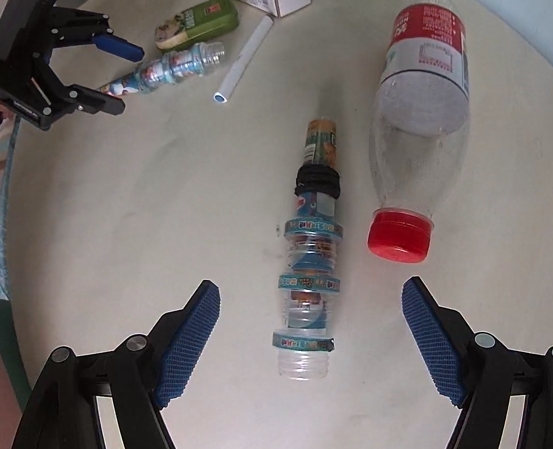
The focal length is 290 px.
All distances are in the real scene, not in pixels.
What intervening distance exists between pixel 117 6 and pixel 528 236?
675mm

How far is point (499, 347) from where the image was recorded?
6.0 centimetres

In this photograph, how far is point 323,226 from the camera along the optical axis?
0.152m

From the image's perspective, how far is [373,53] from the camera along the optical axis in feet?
0.693

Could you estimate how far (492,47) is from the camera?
0.193 m

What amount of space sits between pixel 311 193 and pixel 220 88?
13.3cm

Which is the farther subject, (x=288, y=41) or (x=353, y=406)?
(x=288, y=41)

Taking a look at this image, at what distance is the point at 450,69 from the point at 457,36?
44mm

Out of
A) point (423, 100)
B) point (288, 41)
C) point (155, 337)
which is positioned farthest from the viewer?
point (288, 41)

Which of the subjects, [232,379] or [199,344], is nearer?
[199,344]

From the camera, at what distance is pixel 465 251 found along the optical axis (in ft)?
0.502

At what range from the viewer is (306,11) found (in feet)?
0.803

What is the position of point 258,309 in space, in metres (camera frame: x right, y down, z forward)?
(-0.012, 0.052, 0.169)

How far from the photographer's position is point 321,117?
7.84 inches

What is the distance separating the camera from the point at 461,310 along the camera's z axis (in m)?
0.144

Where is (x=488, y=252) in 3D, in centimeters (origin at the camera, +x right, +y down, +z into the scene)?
(13.5, 2.0, 14.9)

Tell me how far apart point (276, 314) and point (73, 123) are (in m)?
0.313

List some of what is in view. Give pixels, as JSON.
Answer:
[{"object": "clear plastic bottle", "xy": [421, 104]}]
